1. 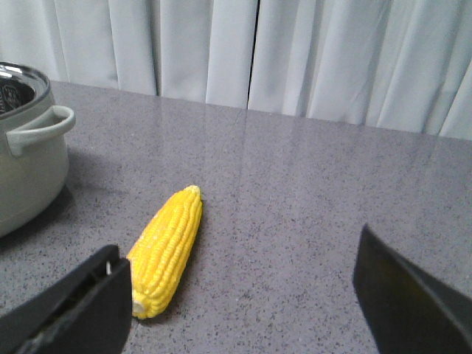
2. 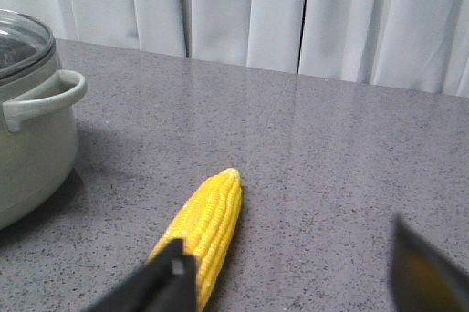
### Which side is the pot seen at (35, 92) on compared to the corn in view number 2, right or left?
left

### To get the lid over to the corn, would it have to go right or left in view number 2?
right

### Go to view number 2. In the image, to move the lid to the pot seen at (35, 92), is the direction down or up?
down

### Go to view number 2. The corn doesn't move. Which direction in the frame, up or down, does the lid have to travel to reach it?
down

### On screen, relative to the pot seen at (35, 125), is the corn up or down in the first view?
down

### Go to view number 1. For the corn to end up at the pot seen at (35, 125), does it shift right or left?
left

